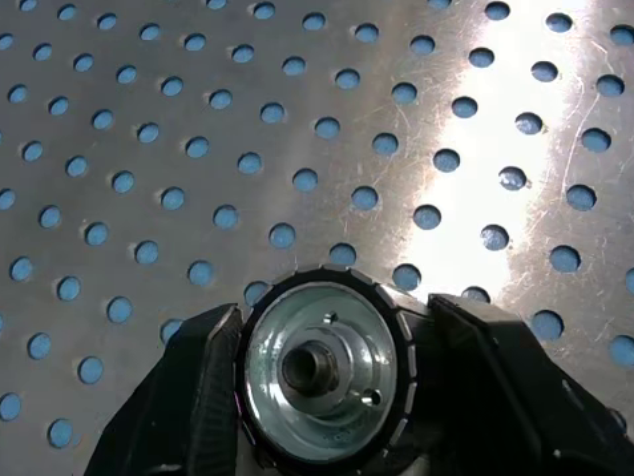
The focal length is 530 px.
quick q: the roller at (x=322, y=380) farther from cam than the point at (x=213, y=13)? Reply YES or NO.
NO.
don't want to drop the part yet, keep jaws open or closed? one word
Closed
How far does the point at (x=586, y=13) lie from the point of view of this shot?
It's about 5.3 inches away.
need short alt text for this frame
Round ribbed-edge part between black gripper jaws, with perforated metal behind.
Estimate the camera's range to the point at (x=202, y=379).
Looks like 3.0 inches.
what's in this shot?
A black gripper is holding a round metal part with a ribbed dark rim, in front of a scratched metal sheet full of round holes.
